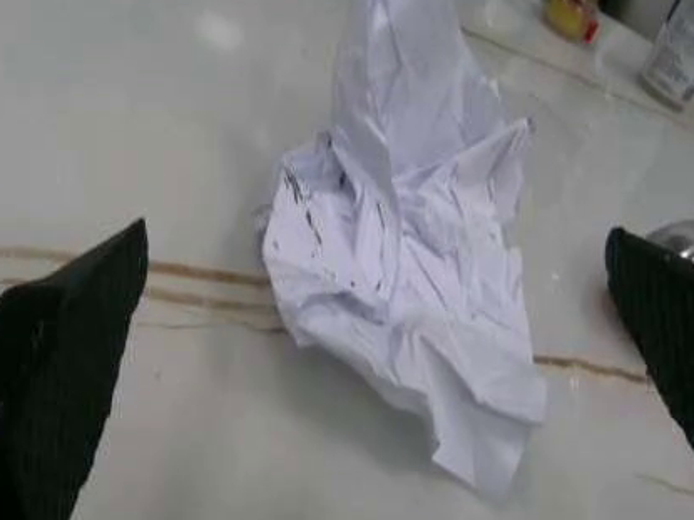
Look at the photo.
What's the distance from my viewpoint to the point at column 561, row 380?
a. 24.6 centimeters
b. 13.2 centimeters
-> a
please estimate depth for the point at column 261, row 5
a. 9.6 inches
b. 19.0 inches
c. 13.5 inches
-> c
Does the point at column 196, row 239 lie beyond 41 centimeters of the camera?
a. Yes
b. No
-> b
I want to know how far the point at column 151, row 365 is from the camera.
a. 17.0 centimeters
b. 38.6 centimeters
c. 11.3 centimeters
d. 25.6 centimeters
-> a
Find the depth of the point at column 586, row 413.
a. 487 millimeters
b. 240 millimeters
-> b
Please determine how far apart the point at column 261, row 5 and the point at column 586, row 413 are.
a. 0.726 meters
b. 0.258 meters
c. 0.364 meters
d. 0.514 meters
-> b
